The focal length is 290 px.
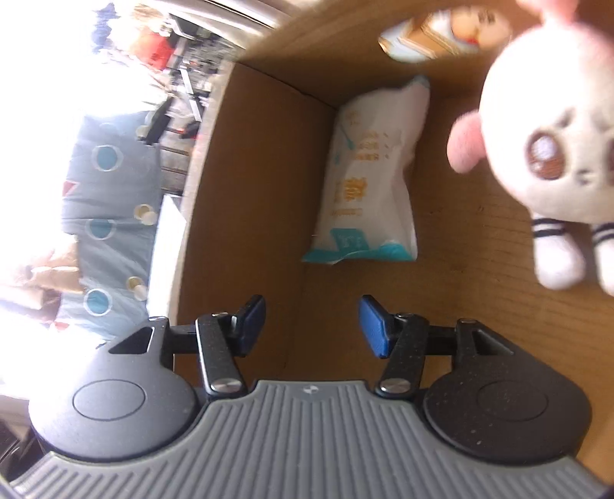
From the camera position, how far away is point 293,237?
0.275m

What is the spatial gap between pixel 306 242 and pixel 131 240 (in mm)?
2079

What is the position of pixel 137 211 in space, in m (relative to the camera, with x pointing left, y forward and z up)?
(1.297, 1.868, 0.175)

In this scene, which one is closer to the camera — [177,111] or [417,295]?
[417,295]

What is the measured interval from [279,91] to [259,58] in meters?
0.038

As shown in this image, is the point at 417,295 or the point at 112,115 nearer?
the point at 417,295

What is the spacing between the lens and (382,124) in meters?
0.228

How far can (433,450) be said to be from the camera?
39 millimetres

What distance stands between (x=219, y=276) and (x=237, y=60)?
189mm

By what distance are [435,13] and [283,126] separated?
0.537 ft

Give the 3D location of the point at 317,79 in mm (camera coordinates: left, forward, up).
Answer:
(-5, 237, 141)

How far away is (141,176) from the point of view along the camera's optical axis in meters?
1.840

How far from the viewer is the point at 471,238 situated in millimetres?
200

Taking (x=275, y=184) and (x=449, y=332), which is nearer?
(x=449, y=332)

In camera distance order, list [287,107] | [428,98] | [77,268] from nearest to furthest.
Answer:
[428,98] → [287,107] → [77,268]

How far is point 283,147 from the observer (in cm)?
25.3

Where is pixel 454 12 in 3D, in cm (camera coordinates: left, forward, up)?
(-8.5, 11.9, 13.4)

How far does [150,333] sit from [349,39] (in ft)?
0.714

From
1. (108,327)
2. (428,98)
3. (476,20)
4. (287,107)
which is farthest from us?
(108,327)

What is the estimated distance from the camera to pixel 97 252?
1.678 meters

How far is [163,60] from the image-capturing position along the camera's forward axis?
1342 millimetres

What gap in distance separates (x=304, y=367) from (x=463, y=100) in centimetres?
30.4

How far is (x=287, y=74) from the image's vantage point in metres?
0.232
